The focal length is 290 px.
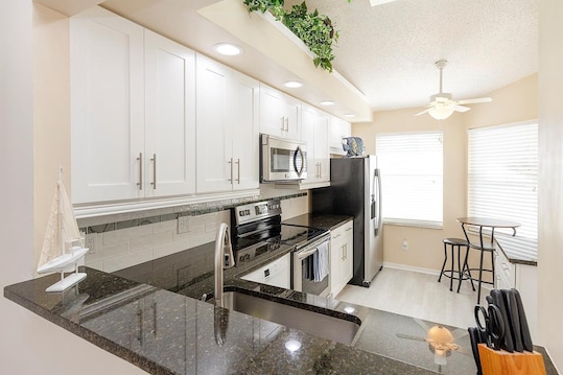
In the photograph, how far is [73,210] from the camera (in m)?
1.24

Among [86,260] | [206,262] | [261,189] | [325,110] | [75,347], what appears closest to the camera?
[75,347]

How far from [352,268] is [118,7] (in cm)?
370

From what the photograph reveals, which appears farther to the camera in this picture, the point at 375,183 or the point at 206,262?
the point at 375,183

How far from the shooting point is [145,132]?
4.99 ft

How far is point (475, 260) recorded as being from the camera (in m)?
4.14

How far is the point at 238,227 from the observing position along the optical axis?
264cm

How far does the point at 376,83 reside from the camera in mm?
3437

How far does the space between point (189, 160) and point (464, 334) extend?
1560 millimetres

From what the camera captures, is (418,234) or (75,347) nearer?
(75,347)

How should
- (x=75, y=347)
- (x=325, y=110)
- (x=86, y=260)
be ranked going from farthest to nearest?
(x=325, y=110)
(x=86, y=260)
(x=75, y=347)

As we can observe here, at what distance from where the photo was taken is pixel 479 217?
155 inches

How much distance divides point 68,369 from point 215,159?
1262mm

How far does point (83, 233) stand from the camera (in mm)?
1538

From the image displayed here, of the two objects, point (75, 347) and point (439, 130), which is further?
point (439, 130)

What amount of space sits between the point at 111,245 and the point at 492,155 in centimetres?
438

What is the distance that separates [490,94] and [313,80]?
2.89 metres

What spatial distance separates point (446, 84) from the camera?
350 cm

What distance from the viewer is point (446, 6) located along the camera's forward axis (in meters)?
1.90

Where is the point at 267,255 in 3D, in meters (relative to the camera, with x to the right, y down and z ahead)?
(-0.10, 0.51, 2.21)

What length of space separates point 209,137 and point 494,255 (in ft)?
9.75

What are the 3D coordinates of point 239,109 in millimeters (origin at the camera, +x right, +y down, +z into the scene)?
(-312, -592, 2181)

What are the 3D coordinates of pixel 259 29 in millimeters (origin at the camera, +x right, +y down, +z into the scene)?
(-136, -994, 1804)
